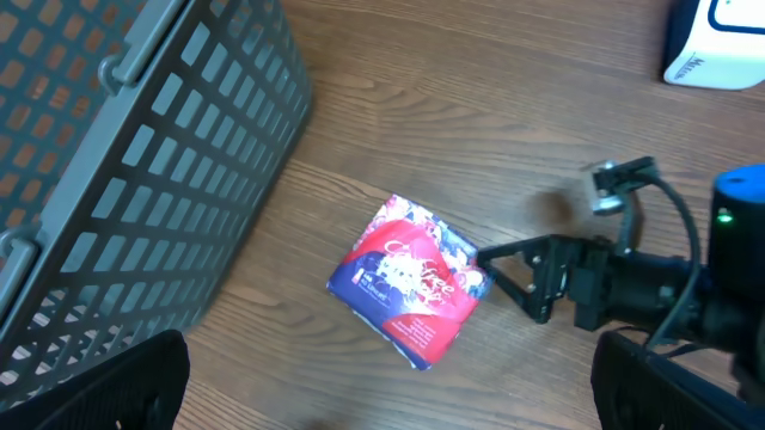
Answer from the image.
the snack bag span across (millimetres): 130
